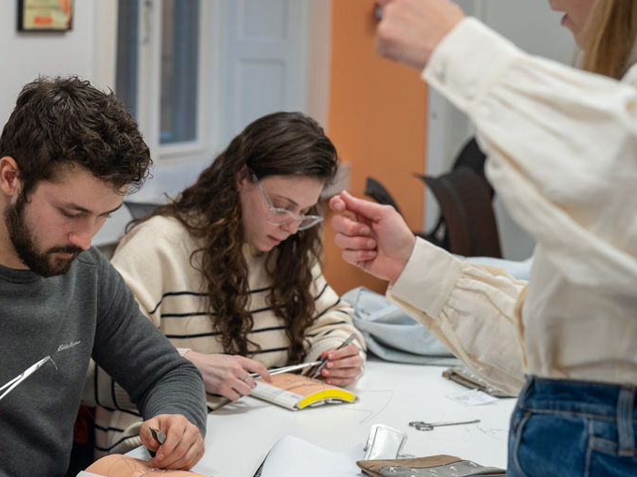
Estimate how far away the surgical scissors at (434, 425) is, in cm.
204.3
